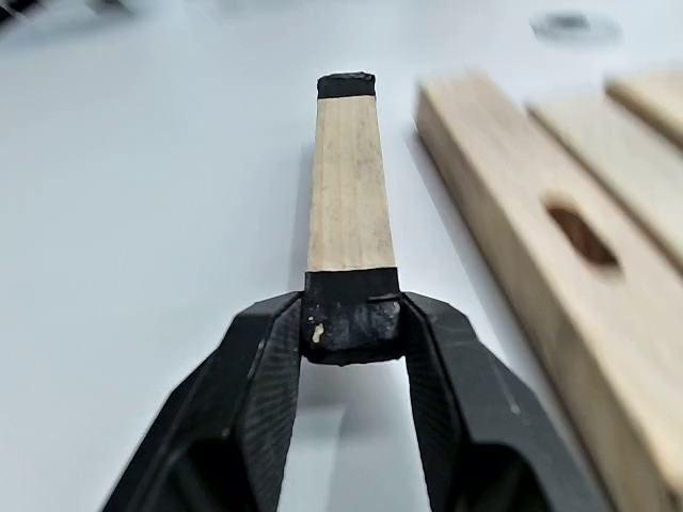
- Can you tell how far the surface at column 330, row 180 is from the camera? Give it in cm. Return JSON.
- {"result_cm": 12}
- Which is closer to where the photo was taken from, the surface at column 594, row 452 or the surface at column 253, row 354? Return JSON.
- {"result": "surface at column 253, row 354"}
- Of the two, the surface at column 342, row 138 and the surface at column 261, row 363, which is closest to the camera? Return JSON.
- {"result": "surface at column 261, row 363"}
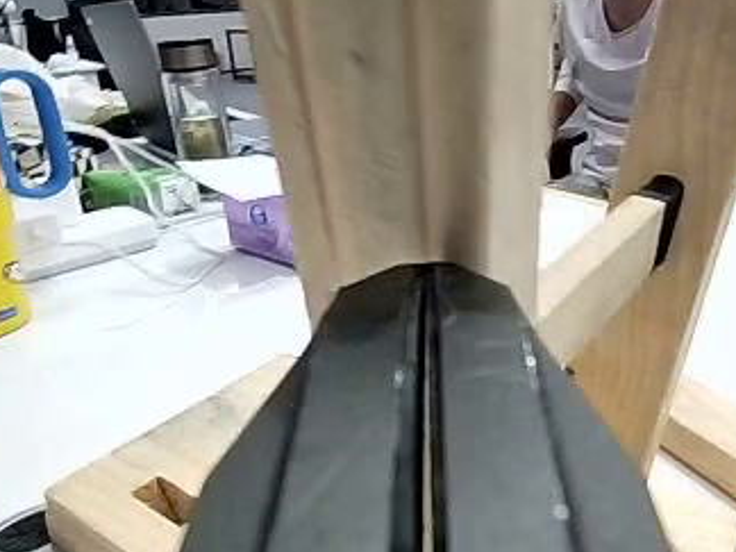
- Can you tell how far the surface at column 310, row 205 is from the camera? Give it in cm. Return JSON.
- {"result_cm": 11}
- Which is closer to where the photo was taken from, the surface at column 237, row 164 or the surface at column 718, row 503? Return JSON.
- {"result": "surface at column 718, row 503"}
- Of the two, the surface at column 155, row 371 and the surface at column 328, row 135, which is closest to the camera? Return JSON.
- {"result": "surface at column 328, row 135"}
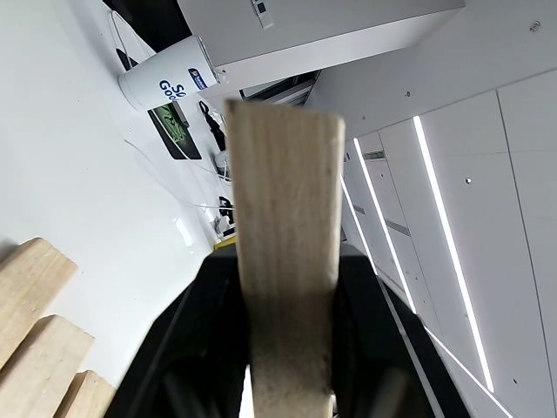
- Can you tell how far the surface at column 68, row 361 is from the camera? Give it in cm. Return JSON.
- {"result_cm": 17}
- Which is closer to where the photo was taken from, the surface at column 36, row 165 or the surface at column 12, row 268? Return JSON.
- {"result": "surface at column 12, row 268"}
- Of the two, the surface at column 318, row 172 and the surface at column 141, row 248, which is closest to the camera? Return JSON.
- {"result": "surface at column 318, row 172"}
